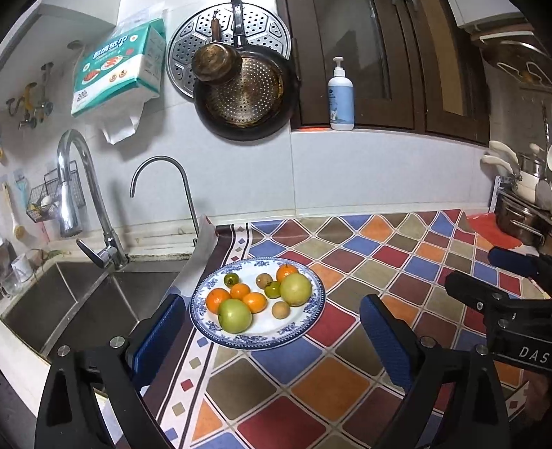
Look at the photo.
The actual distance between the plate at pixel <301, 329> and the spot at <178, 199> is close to 44.1 centimeters.
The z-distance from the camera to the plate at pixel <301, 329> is 27.0 centimeters.
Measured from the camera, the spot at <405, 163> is 48.8 centimeters away.
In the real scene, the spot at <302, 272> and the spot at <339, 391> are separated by 22.6 centimeters, point to point.
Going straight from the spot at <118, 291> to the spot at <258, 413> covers 43.0 centimeters.
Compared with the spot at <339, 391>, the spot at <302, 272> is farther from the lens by 20.1 centimeters.
